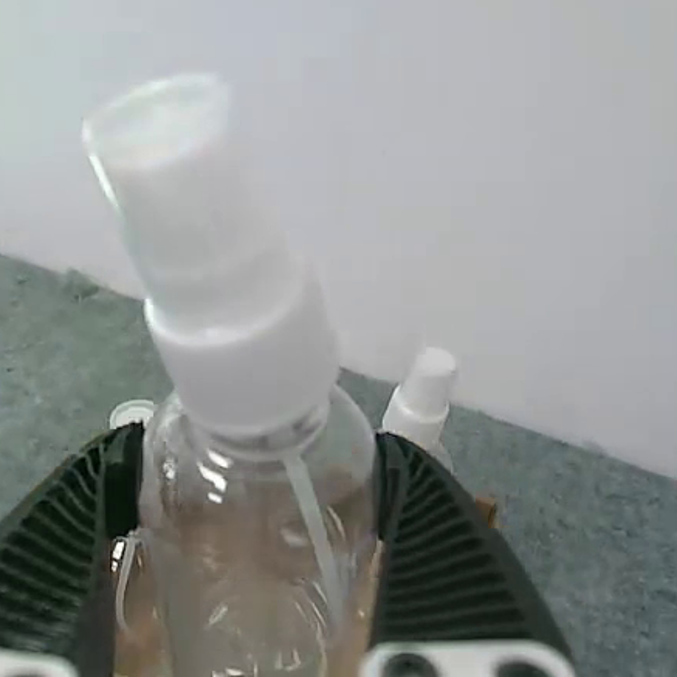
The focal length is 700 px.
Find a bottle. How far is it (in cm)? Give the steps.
Position in the image: (415, 414)
Opposite edges: (388, 408), (449, 409)
Apparent span = √((449 - 388)² + (409 - 408)²) = 61 px
Real span ≈ 2.6 cm
Distance = focal length · real span / apparent span = 700 · 2.6 / 61 = 29.8 cm
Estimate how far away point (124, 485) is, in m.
0.12
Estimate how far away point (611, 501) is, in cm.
44.0
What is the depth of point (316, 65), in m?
0.47
